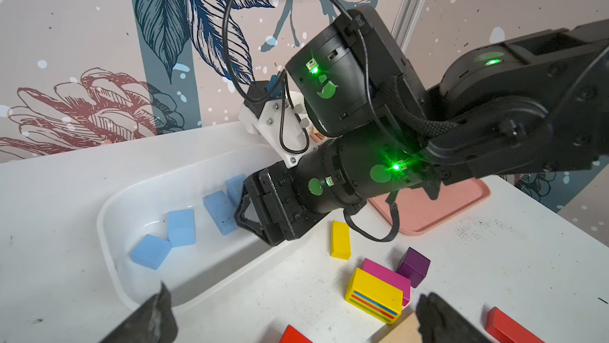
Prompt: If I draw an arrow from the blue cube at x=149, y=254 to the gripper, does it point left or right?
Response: right

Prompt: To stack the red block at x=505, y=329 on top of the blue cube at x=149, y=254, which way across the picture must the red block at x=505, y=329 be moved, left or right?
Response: left

